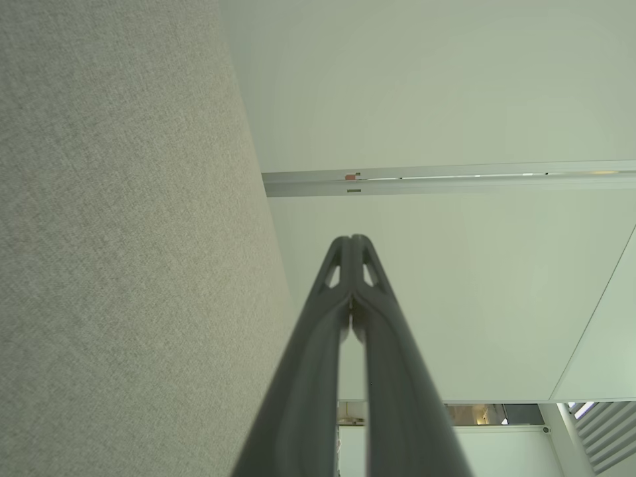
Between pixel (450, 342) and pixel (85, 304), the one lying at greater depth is pixel (450, 342).
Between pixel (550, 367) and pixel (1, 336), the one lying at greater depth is pixel (550, 367).
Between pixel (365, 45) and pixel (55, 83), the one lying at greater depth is pixel (365, 45).
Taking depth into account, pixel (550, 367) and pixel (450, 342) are 13.8 inches apart.
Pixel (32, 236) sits 5.9 inches from the camera.
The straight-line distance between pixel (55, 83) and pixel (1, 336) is 4.7 inches.
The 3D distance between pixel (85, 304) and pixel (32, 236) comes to 1.8 inches.
